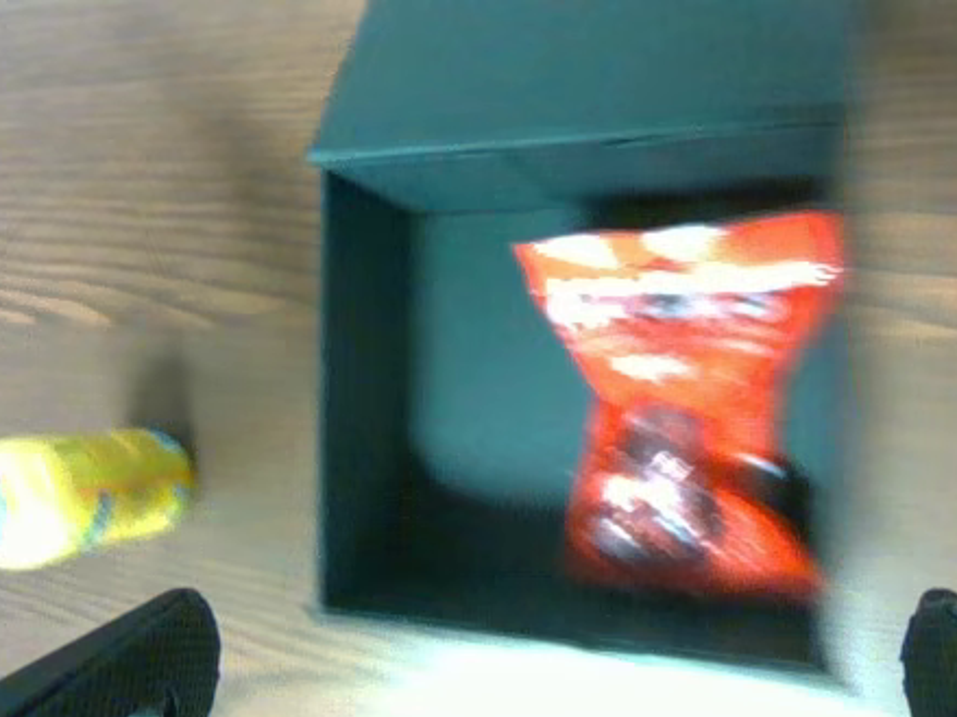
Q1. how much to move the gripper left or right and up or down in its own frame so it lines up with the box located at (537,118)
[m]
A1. 0.009 m to the left; 0.054 m up.

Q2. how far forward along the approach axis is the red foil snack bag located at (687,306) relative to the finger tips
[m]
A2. Approx. 0.182 m.

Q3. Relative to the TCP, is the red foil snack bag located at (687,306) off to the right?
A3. Yes.

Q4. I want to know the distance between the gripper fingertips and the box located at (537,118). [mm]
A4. Approx. 208 mm.

